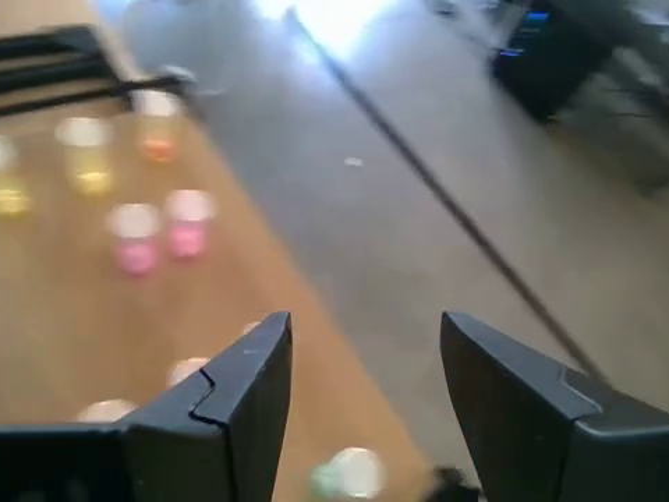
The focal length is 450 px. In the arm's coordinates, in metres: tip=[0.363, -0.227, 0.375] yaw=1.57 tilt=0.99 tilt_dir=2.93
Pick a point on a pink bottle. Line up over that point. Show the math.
Pink bottle: pixel (190, 209)
Spot straight below the gripper: (235, 471)
Error right in the picture ≈ -0.059 m
Error up in the picture ≈ 0.150 m
Picture right, in the arm's axes = (cos(yaw), sin(yaw)) = (cos(1.57), sin(1.57)) = (0.001, 1.000)
Picture up, in the arm's axes = (-sin(yaw), cos(yaw)) = (-1.000, 0.001)
Move = error right × picture right + error up × picture up = -0.059 × (0.001, 1.000) + 0.150 × (-1.000, 0.001) = (-0.150, -0.059) m
New position = tip + move = (0.363, -0.227) + (-0.150, -0.059) = (0.213, -0.286) m
Length of the move = √((-0.150)² + (-0.059)²) = 0.161 m
Already lined up (within 0.02 m)? 0.161 ≥ 0.02, so no
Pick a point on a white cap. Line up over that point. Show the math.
White cap: pixel (134, 221)
Spot straight below the gripper: (235, 471)
Error right in the picture ≈ -0.092 m
Error up in the picture ≈ 0.133 m
Picture right, in the arm's axes = (cos(yaw), sin(yaw)) = (cos(1.57), sin(1.57)) = (0.001, 1.000)
Picture up, in the arm's axes = (-sin(yaw), cos(yaw)) = (-1.000, 0.001)
Move = error right × picture right + error up × picture up = -0.092 × (0.001, 1.000) + 0.133 × (-1.000, 0.001) = (-0.133, -0.092) m
New position = tip + move = (0.363, -0.227) + (-0.133, -0.092) = (0.230, -0.319) m
Length of the move = √((-0.133)² + (-0.092)²) = 0.162 m
Already lined up (within 0.02 m)? 0.162 ≥ 0.02, so no
